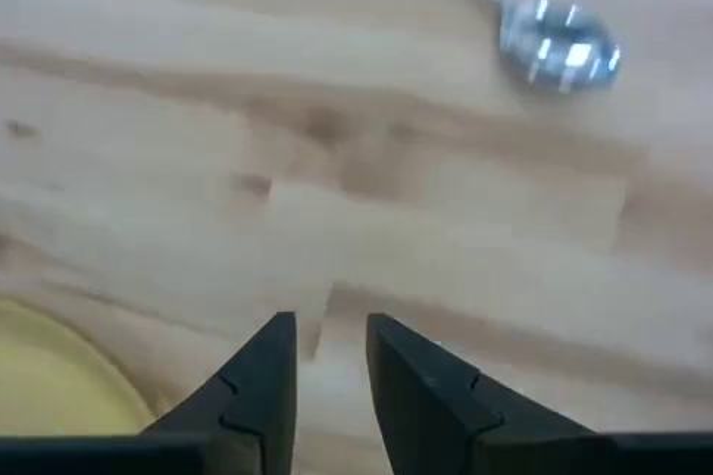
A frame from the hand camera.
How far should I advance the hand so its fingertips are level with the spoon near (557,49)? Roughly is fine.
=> For the fingertips to be even with the spoon near (557,49), the arm must advance 0.20 meters.
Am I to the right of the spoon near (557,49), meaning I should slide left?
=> No
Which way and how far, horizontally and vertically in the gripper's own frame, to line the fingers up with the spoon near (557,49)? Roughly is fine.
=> To center the spoon near (557,49) on the tool axis, the gripper moves 0.14 meters right and 0.07 meters up.
